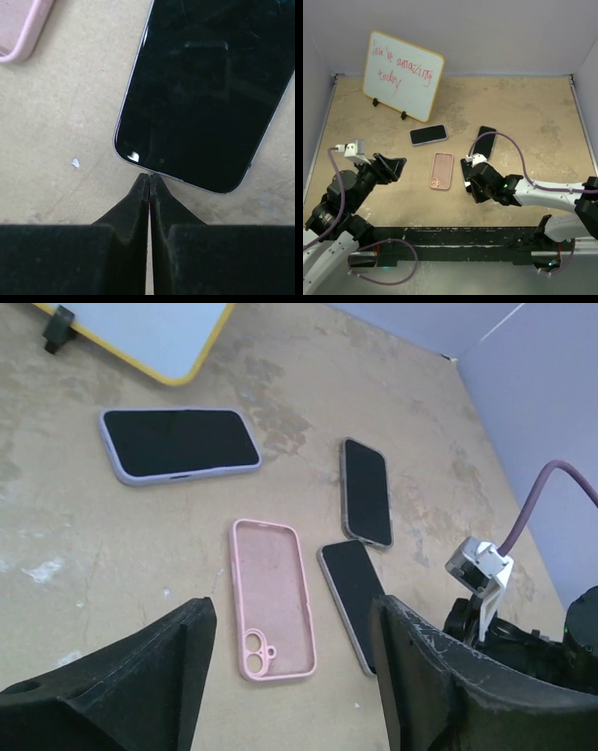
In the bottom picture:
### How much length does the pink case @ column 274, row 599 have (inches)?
approx. 6 in

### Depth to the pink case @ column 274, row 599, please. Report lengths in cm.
approx. 40 cm

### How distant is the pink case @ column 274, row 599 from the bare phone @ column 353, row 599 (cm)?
approx. 10 cm

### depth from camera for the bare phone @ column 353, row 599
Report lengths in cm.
approx. 45 cm

